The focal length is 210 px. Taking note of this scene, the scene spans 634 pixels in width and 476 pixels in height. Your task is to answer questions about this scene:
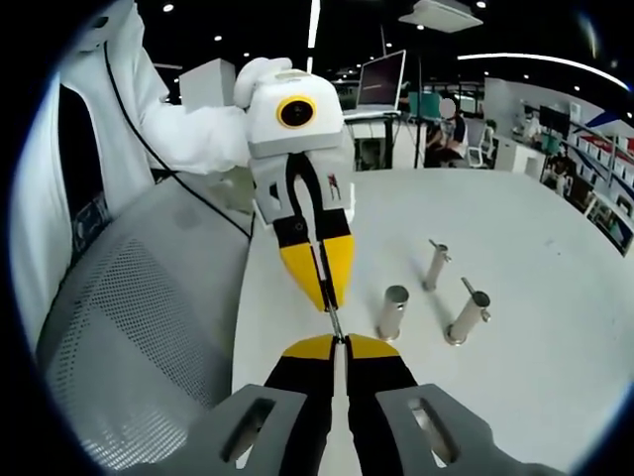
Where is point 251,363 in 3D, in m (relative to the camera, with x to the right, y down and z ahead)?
(-0.079, 0.121, 0.174)

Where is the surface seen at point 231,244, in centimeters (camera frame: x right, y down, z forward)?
(-15.7, 0.3, 30.6)

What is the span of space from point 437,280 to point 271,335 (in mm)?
212

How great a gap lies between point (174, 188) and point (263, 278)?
18.8 centimetres

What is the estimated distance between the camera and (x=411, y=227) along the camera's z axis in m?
0.35

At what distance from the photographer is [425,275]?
10.06 inches

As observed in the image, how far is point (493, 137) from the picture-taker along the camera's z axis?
92.29 inches

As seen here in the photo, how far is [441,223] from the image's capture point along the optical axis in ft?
1.15

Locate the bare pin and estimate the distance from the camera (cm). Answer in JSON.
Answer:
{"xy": [393, 310], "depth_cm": 15.7}

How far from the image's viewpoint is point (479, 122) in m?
1.89

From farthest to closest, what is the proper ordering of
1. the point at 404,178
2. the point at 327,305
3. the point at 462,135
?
the point at 462,135 → the point at 404,178 → the point at 327,305

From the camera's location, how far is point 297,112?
0.12 meters

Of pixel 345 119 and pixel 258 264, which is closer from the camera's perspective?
pixel 258 264

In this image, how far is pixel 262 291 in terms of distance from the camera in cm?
25.4

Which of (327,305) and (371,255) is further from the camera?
(371,255)

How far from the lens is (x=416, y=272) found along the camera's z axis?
0.26 meters

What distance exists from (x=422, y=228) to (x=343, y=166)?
235 mm

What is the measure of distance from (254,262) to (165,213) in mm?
151
